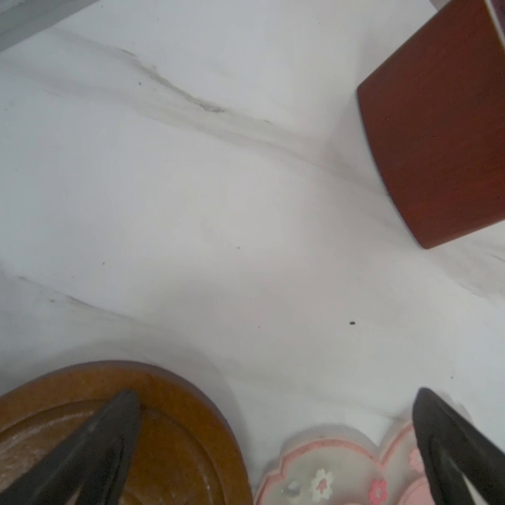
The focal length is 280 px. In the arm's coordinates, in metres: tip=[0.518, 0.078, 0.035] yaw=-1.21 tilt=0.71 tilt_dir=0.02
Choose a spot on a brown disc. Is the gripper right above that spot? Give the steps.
Brown disc: at (186, 469)
Going straight down, the gripper lands at: (257, 388)
Offset right in the picture ≈ -0.027 m
Offset up in the picture ≈ -0.020 m
Picture right, in the arm's axes = (cos(yaw), sin(yaw)) = (cos(-1.21), sin(-1.21)) = (0.353, -0.936)
Picture up, in the arm's axes = (-sin(yaw), cos(yaw)) = (0.936, 0.353)
Move = offset right × picture right + offset up × picture up = -0.027 × (0.353, -0.936) + (-0.020) × (0.936, 0.353) = (-0.028, 0.018) m
Goal = tip + move = (0.518, 0.078) + (-0.028, 0.018) = (0.490, 0.096) m
Distance to move = √((-0.028)² + 0.018²) = 0.033 m
Lined up (within 0.02 m)? 0.033 ≥ 0.02, so no
